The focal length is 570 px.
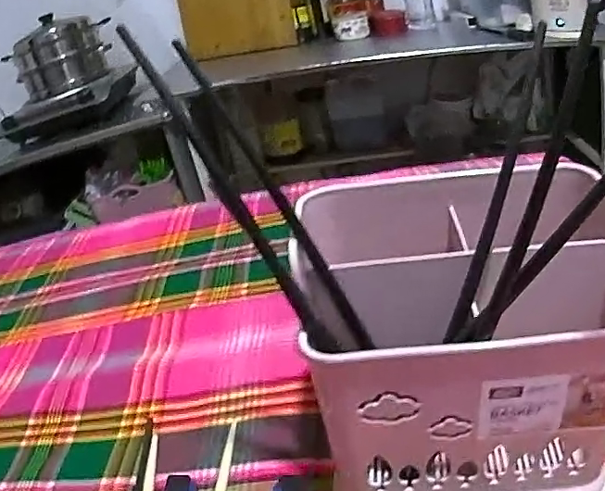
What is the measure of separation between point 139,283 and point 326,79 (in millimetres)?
1169

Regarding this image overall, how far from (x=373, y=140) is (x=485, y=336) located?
144.4 centimetres

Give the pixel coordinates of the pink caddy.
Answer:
[472,398]

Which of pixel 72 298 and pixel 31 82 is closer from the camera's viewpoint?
pixel 72 298

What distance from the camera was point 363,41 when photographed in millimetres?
1393

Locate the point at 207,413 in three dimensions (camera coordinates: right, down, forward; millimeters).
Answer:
(-60, 108, 353)

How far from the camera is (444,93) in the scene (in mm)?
1590

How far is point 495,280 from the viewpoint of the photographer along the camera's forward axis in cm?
24.2

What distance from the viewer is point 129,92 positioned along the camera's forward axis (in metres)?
1.47

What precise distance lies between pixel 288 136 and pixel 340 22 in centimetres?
35.9

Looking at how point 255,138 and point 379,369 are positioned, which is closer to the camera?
point 379,369

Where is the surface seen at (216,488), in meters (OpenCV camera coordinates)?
(-0.047, 0.135, 0.294)

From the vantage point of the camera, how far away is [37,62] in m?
1.31

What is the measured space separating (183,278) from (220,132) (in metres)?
1.09

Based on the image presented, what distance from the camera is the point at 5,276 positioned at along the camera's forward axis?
62.5 centimetres

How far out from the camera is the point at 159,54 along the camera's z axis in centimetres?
162.9

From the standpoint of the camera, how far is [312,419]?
1.090 ft

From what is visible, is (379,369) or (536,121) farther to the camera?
(536,121)
